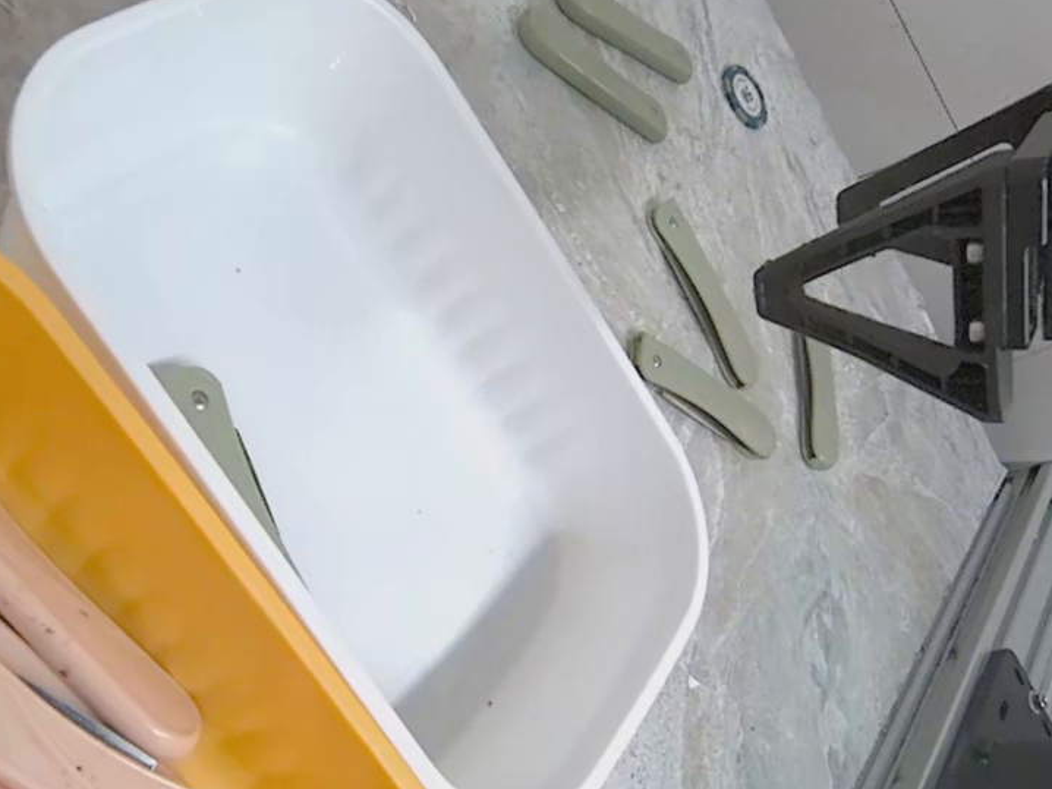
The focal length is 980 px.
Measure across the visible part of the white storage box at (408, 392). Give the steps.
Actual size ≈ 24.4 cm
Endpoints: (114, 15), (650, 702)
Size in pixels = √((650 − 114)² + (702 − 15)²) = 871 px
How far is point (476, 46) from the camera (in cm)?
44.6
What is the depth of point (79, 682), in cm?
24.9
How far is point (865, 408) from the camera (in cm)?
57.6
